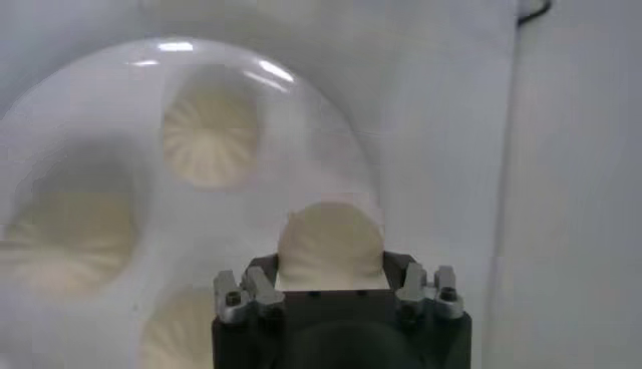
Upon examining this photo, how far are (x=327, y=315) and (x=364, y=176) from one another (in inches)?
7.51

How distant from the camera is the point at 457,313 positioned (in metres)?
0.15

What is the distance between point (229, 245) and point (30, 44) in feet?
0.72

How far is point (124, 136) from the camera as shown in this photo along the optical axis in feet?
0.88

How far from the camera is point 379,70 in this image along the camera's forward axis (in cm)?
34.1

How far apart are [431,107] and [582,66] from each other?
8.97 inches

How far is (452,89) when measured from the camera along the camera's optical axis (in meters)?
0.37

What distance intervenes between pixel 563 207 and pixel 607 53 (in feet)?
0.69

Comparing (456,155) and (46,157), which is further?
(456,155)

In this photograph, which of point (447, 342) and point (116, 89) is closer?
point (447, 342)

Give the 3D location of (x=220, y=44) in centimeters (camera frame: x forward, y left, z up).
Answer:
(27.0, 8.5, 12.0)

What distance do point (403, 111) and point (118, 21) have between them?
0.897 feet

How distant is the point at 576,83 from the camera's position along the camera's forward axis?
1.359 ft

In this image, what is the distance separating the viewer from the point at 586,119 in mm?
425

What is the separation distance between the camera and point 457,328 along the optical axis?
14.1cm

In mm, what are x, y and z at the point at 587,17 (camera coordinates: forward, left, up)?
(417, -336, 220)

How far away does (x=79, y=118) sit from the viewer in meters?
0.25

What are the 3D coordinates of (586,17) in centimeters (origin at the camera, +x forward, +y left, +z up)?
(41.6, -33.4, 21.9)

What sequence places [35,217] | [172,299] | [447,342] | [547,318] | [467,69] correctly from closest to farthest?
[447,342]
[35,217]
[172,299]
[467,69]
[547,318]

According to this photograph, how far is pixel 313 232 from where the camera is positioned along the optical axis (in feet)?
0.73

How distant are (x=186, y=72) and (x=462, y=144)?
11.60 inches

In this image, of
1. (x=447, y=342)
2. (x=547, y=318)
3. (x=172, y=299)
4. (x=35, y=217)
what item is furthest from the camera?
(x=547, y=318)

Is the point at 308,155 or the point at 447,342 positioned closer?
the point at 447,342
